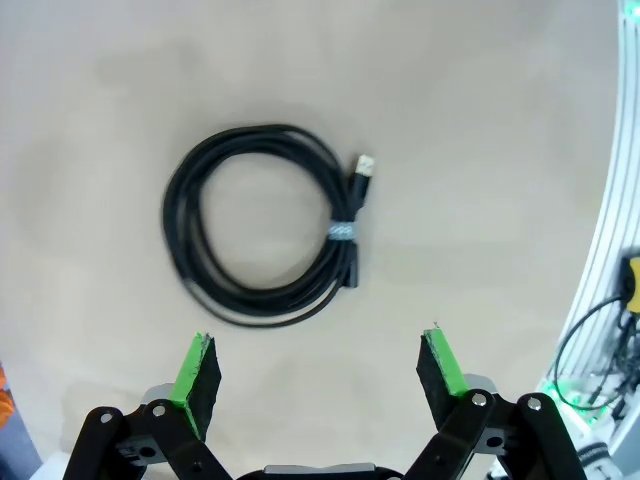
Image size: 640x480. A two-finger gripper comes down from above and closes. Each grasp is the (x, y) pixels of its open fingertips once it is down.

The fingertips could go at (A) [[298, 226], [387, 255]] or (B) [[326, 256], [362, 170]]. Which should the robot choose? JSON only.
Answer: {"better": "A", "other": "finger_hits_object"}

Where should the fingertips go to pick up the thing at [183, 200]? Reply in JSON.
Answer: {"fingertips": [[299, 253], [366, 290]]}

